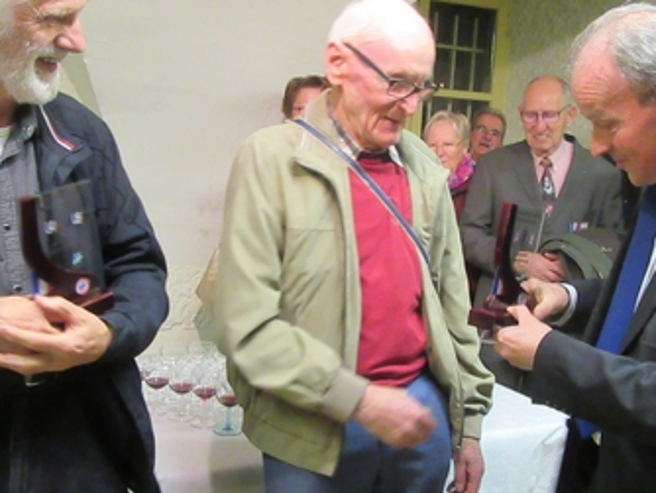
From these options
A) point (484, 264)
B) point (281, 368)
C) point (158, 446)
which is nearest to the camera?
point (281, 368)

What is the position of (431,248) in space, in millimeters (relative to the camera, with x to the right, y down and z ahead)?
(211, 5, 1641)

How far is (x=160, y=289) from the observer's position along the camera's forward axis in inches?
55.7

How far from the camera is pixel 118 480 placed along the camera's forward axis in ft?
4.55

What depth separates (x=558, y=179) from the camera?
2843 millimetres

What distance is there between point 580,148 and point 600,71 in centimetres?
175

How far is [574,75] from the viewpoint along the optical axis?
4.33ft

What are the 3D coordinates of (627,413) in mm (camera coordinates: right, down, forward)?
(449, 251, 1191)

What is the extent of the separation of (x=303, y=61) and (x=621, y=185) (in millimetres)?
1383

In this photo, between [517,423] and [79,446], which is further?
[517,423]

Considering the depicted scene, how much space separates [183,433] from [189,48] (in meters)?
1.71

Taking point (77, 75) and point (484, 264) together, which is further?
point (77, 75)

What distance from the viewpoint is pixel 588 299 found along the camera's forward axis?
1696mm

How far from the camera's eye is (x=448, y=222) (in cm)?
169

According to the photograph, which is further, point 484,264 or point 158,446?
point 484,264

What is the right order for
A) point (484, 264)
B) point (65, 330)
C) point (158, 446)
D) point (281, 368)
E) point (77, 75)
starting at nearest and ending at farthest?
point (65, 330)
point (281, 368)
point (158, 446)
point (484, 264)
point (77, 75)

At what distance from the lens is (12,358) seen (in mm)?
1142

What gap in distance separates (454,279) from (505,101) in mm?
5060

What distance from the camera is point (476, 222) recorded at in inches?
111

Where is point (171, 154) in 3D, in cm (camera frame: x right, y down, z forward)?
(-64, -38, 334)

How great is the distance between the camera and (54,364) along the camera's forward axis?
46.1 inches

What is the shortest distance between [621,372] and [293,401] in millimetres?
546

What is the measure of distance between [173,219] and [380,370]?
2.11 metres
